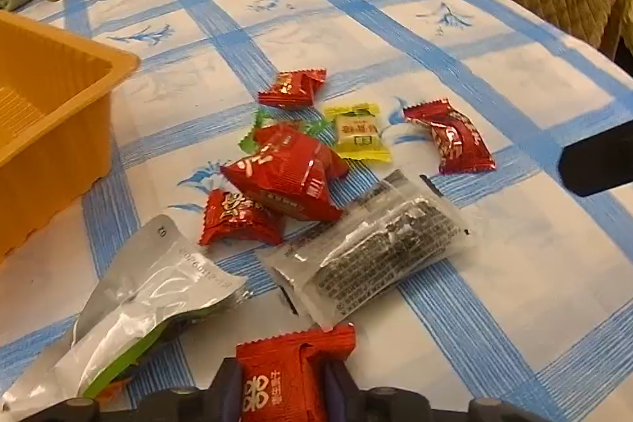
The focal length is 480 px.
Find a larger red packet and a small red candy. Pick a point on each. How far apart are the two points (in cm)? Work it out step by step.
Larger red packet: pixel (291, 172), depth ≈ 19.2 cm
Small red candy: pixel (236, 218), depth ≈ 21.3 cm
Gap in the image plane ≈ 3.0 cm
Depth gap = 21.3 - 19.2 = 2.1 cm
Straight-line distance = sqrt(gap in the image plane^2 + depth gap^2) = sqrt(3.0^2 + 2.1^2) = 3.7 cm
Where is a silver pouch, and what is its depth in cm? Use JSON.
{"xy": [143, 310], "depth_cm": 17.5}
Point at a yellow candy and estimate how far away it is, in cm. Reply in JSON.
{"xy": [358, 132], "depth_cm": 24.8}
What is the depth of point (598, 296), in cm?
18.3
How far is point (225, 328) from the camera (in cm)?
19.4
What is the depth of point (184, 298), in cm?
18.0
